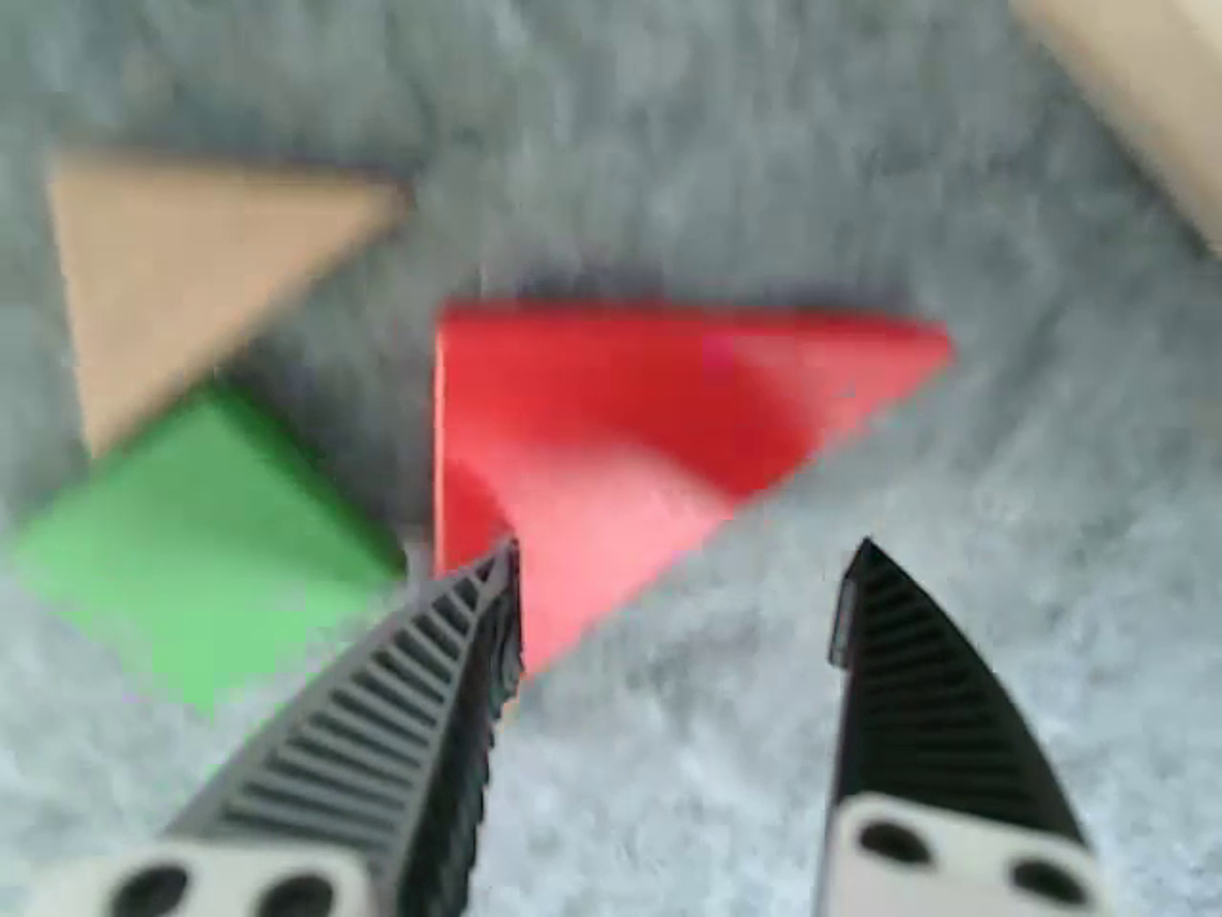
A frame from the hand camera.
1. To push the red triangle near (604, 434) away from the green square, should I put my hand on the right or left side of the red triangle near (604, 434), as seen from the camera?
Left
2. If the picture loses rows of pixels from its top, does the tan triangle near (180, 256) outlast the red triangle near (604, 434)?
No
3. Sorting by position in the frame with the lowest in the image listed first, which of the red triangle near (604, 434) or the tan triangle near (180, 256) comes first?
The red triangle
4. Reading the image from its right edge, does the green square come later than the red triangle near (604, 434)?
Yes
